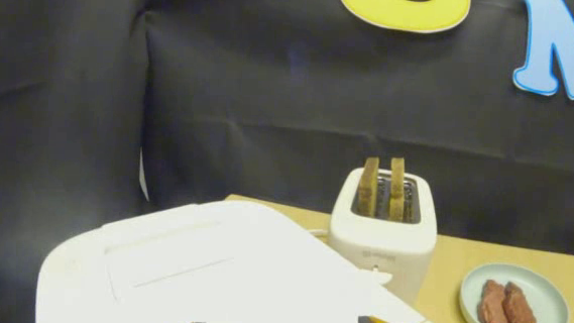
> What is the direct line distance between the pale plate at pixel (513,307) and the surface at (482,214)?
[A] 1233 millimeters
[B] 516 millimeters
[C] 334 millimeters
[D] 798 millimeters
[C]
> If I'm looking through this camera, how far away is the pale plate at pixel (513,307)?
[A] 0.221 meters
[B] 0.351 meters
[B]
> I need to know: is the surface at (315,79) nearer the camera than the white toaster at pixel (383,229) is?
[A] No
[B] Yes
[A]
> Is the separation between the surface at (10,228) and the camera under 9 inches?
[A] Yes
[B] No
[B]
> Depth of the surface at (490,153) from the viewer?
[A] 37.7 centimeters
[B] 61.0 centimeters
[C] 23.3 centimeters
[B]
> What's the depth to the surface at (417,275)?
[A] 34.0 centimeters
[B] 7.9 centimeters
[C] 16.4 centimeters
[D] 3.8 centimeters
[A]
